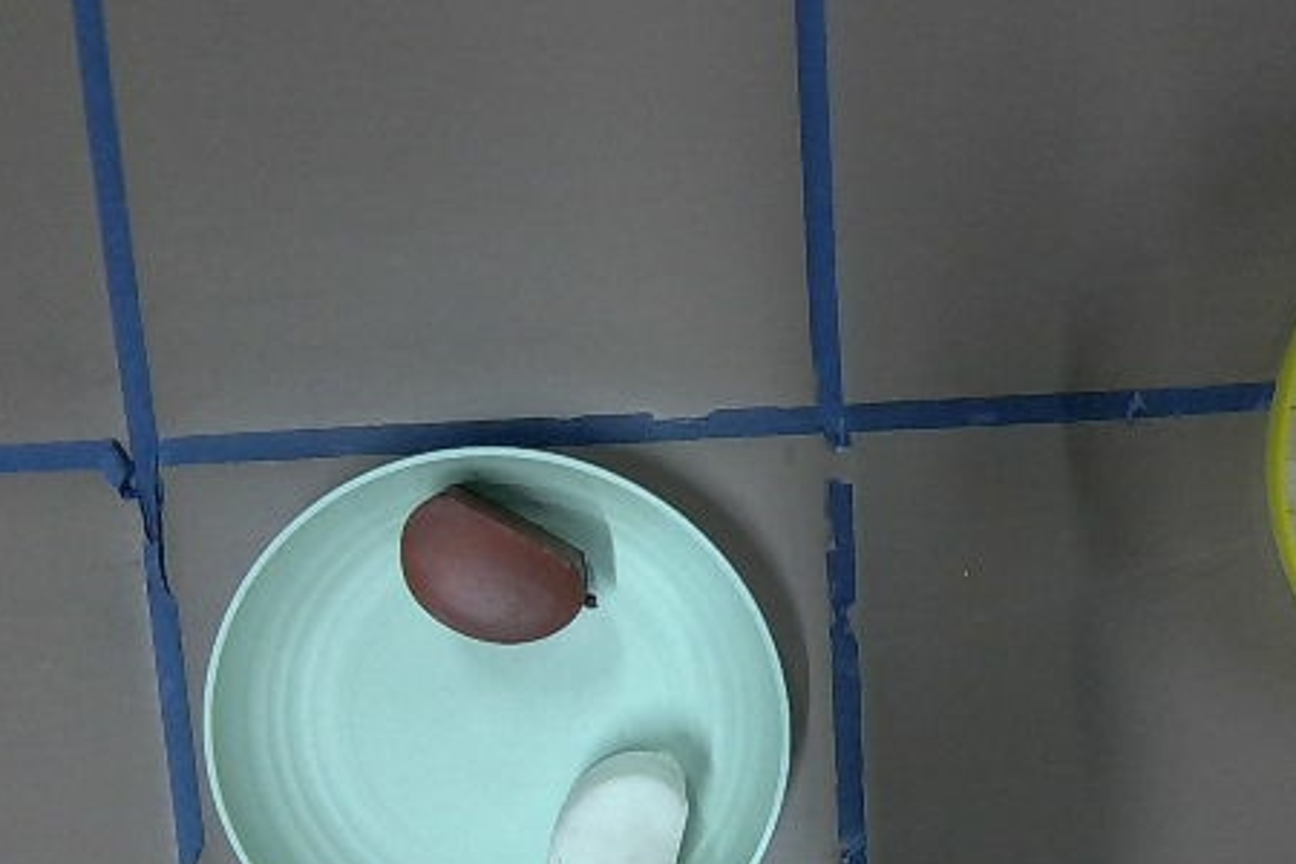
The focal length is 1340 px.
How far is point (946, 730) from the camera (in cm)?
49.1
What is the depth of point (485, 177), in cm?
45.8
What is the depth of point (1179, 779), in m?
0.496
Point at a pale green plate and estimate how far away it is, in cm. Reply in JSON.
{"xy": [393, 761], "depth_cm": 48.5}
